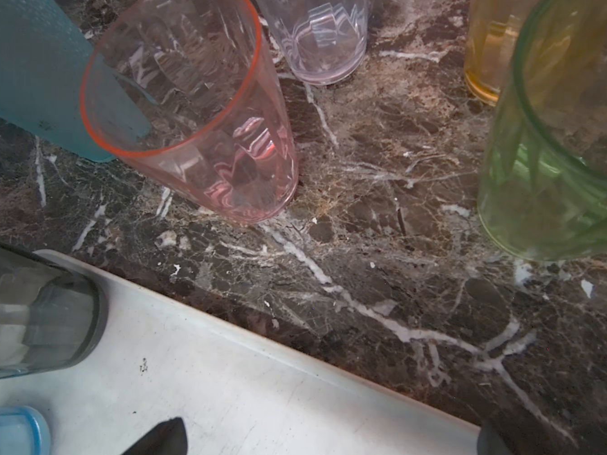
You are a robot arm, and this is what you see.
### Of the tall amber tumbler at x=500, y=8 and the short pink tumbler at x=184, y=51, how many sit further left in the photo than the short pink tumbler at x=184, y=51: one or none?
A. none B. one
A. none

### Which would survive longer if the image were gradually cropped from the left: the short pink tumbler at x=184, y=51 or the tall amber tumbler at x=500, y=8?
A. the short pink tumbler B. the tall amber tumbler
B. the tall amber tumbler

